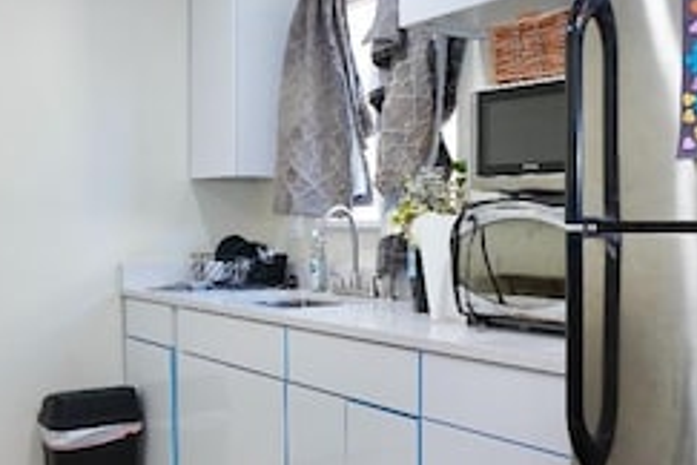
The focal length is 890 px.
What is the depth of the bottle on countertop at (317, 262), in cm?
364.7
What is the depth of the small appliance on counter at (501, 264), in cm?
231.8
